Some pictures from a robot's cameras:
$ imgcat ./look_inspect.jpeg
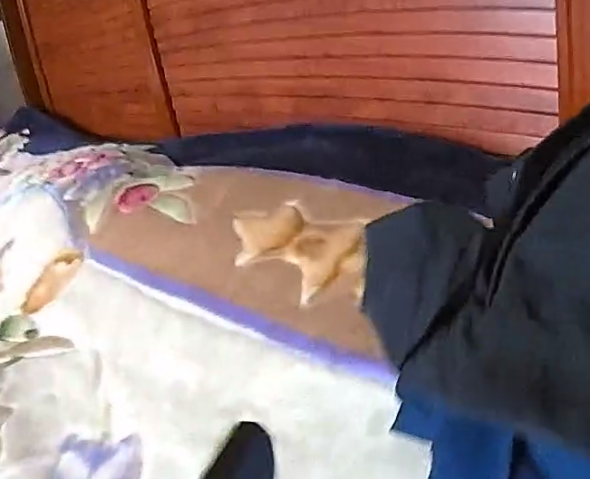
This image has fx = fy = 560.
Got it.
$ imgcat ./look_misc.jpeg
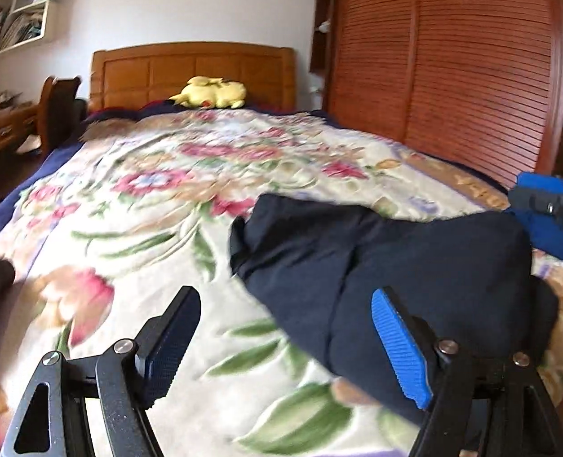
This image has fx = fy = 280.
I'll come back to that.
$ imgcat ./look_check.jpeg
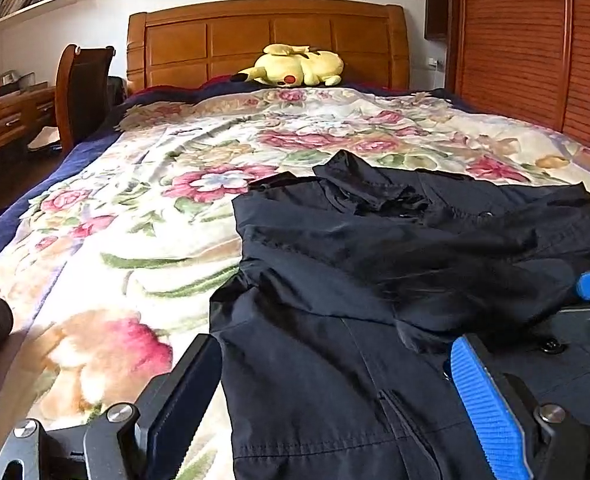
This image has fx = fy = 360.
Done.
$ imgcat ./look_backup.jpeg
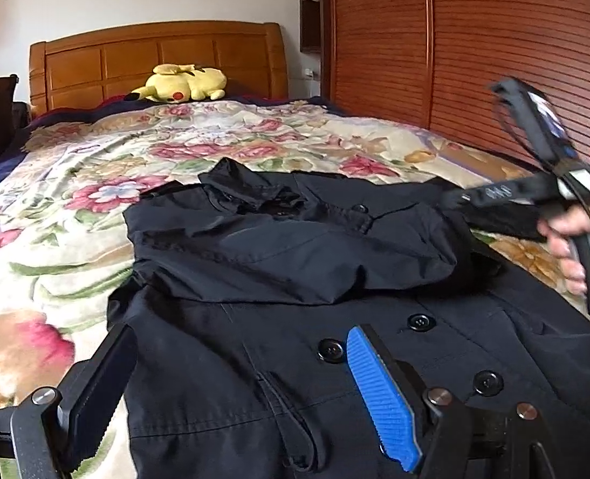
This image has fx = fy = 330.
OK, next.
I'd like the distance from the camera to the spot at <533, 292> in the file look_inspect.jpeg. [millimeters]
About 177 mm.
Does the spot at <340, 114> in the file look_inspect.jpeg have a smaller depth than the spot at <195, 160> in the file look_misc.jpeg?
Yep.
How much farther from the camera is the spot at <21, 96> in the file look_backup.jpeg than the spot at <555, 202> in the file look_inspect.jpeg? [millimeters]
1066 mm.
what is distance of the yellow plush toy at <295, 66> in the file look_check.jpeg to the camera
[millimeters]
About 1477 mm.
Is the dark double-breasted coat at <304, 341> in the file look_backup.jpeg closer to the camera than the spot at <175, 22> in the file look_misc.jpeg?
Yep.
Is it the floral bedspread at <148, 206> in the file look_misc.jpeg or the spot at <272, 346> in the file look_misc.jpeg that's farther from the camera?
The floral bedspread at <148, 206> in the file look_misc.jpeg.
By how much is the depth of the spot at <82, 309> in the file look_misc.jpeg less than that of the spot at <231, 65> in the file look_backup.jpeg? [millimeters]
1406 mm.
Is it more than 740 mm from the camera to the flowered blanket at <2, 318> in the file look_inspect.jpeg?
Nope.
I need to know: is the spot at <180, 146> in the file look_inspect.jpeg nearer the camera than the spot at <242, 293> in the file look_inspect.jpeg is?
Nope.
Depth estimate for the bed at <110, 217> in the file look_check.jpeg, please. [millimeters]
About 515 mm.
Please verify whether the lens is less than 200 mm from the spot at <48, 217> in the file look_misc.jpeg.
Nope.
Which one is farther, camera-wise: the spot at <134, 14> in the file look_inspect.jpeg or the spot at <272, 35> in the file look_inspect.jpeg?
The spot at <134, 14> in the file look_inspect.jpeg.
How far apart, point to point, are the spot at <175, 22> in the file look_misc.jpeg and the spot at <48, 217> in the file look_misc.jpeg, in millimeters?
About 1702 mm.
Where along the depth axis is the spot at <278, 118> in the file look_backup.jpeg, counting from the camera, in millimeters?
About 1321 mm.
